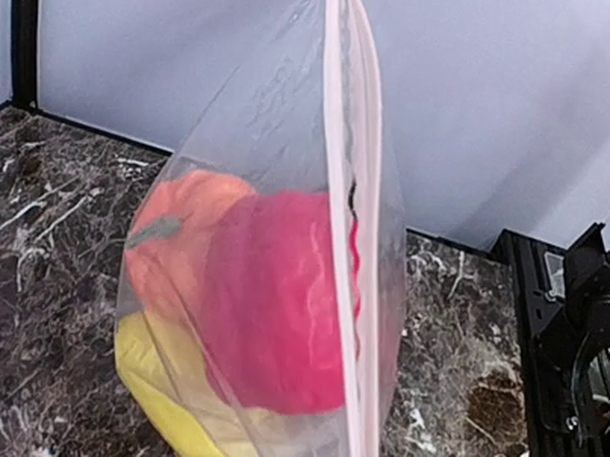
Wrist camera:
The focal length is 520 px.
Let me check the distance from the surface at column 70, row 235 to the surface at column 35, row 279. I need it in cm.
6.6 centimetres.
Is the surface at column 70, row 235 more in the foreground than the surface at column 556, row 268?
Yes.
How far would I have to move to get from the surface at column 556, row 268 to the surface at column 578, row 344 in a straight line, in cm?
20.9 centimetres.
What's the distance from my viewpoint to the surface at column 578, row 344, in cm?
43.9 centimetres.
If I'm looking through this camera, how far away is the surface at column 388, row 165, in cm?
64.0 centimetres.
how far is it the surface at column 495, row 254 to the surface at column 388, row 165
I need it in cm.
19.5 centimetres.
